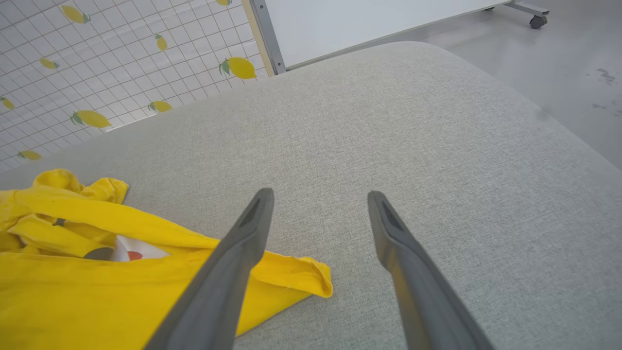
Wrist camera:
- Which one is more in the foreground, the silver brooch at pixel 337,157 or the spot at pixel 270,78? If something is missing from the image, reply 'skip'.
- skip
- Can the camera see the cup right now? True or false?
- false
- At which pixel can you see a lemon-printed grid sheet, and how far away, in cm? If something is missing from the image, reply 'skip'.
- 97,73, 75.3 cm
